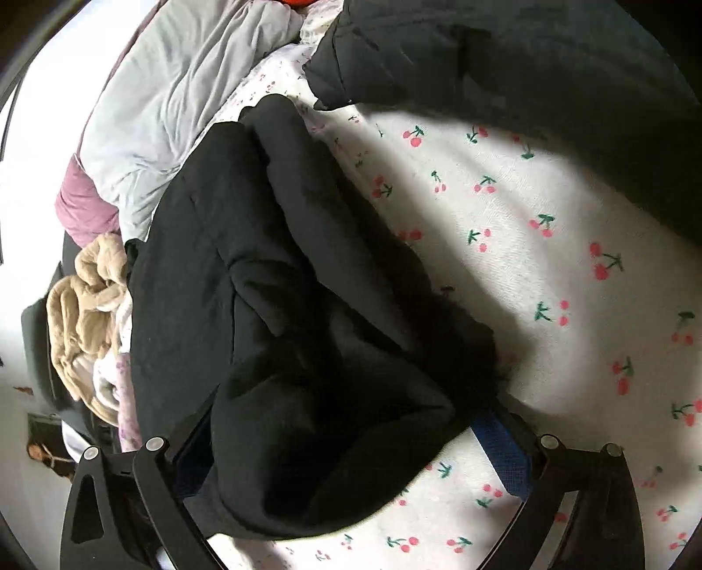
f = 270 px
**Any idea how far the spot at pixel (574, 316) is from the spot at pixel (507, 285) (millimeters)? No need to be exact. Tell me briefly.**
Roughly 32 mm in a straight line.

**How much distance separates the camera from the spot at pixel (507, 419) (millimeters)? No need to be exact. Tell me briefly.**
76 mm or so.

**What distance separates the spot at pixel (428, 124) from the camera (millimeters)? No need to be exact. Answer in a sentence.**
It's roughly 122 mm from the lens.

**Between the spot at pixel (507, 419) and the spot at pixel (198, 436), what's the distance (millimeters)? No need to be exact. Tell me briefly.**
roughly 103 mm

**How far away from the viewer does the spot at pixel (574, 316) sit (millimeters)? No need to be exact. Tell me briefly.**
Estimated at 75 mm.

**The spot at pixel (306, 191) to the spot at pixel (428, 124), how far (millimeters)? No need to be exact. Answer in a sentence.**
I get 84 mm.

